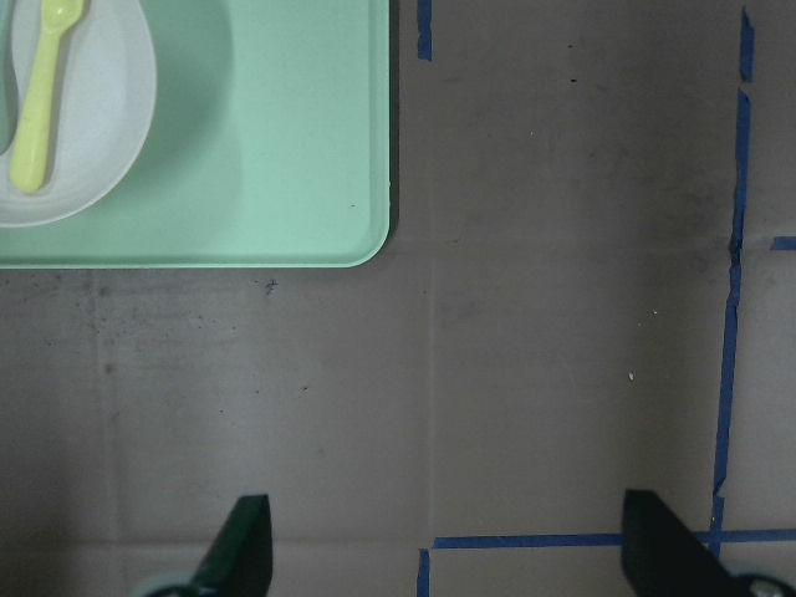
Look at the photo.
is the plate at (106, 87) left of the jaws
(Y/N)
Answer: Y
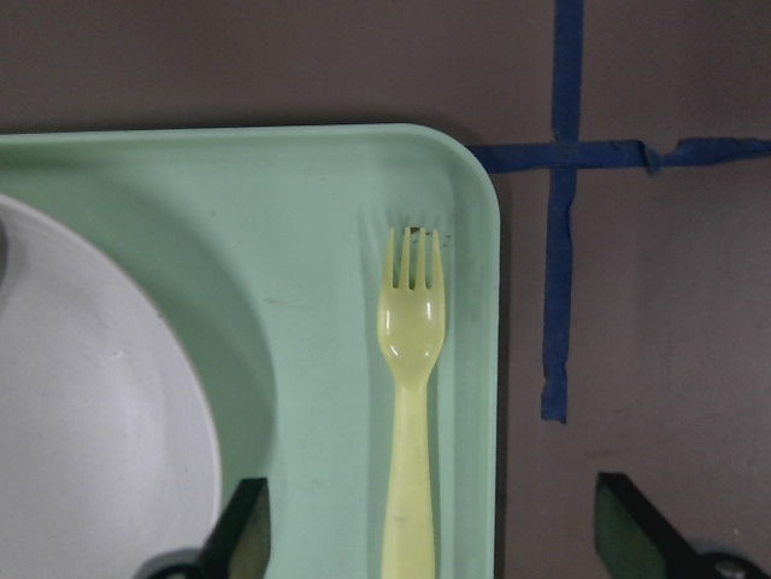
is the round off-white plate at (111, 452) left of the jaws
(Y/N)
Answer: Y
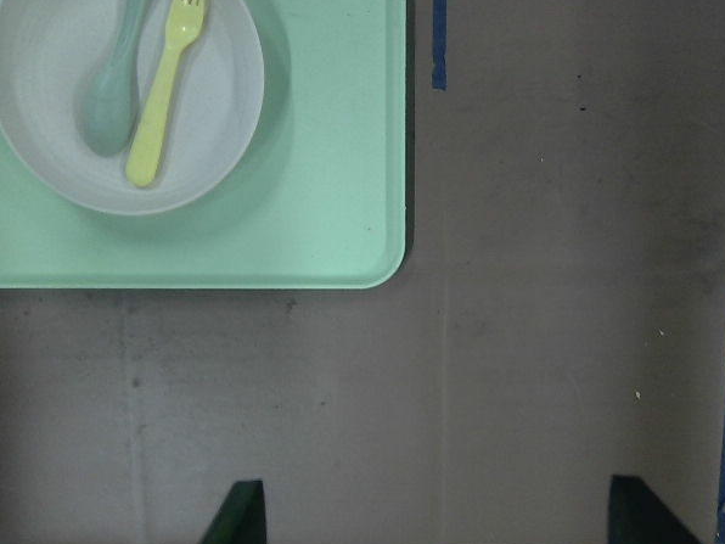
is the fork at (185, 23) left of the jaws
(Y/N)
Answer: Y
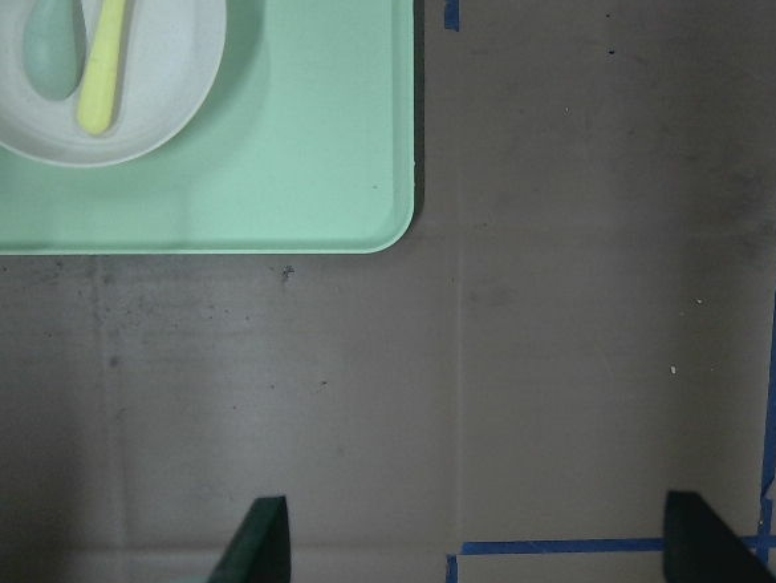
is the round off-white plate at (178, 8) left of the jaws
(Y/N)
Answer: Y
